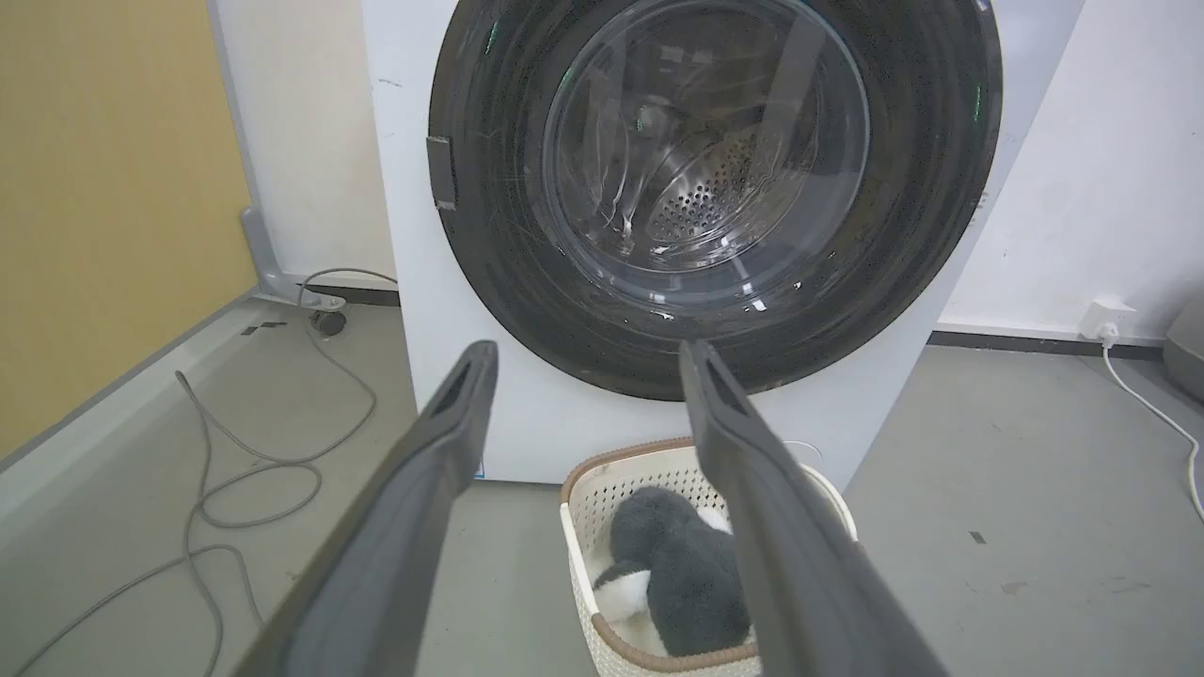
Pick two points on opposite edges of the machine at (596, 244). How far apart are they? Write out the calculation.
True size ≈ 59.6 cm
Endpoints: (393, 244), (973, 244)
Size in the image = 973 − 393 = 580 px
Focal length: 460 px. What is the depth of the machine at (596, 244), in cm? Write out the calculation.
Distance = focal length × true size / size in the image = 460 × 59.6 / 580 = 47.3 cm
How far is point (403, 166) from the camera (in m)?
0.43
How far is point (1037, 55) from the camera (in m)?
0.37
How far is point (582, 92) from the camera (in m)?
0.42
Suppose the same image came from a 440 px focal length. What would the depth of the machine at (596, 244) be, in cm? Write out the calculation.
Distance = focal length × true size / size in the image = 440 × 59.6 / 580 = 45.2 cm
